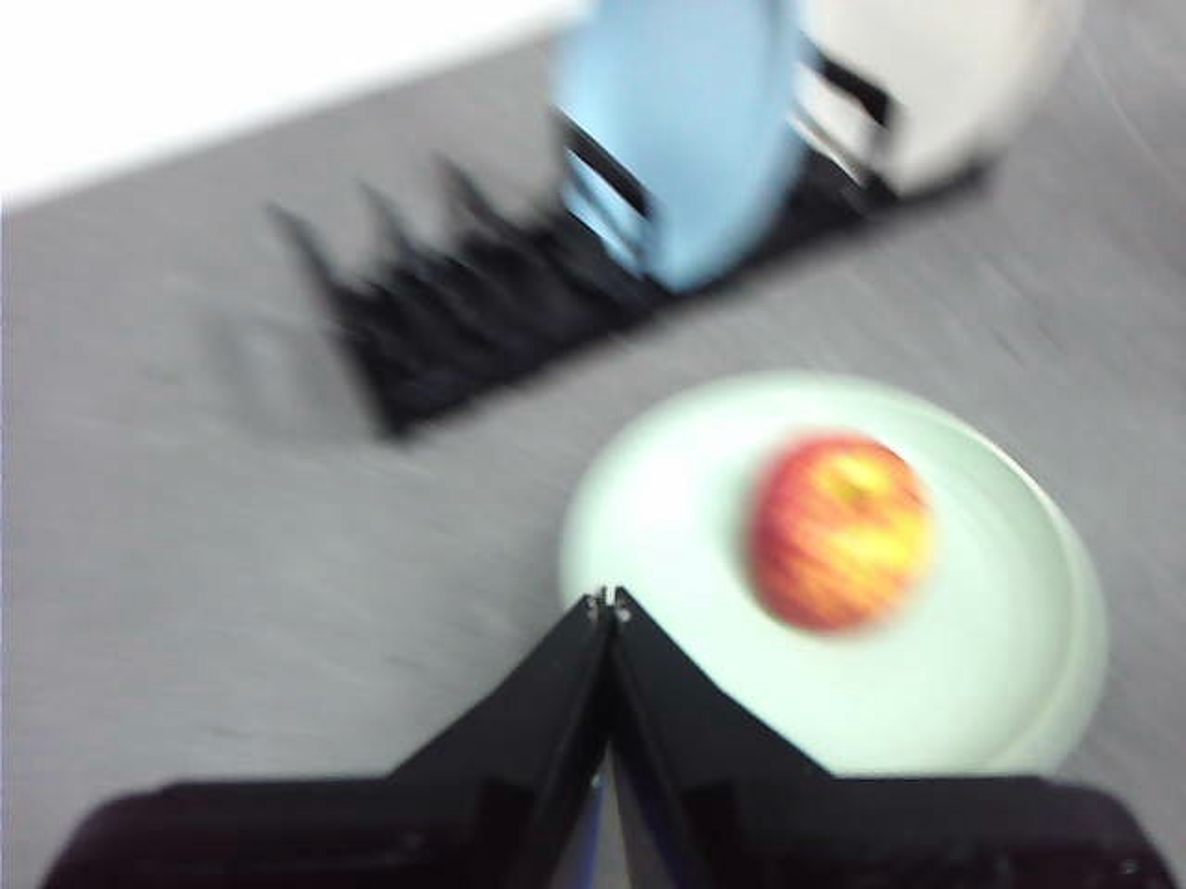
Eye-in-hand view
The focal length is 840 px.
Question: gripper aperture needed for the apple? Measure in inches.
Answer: 2.8 in.

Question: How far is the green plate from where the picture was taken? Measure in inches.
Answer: 12.9 in.

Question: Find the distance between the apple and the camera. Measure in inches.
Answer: 13.0 in.

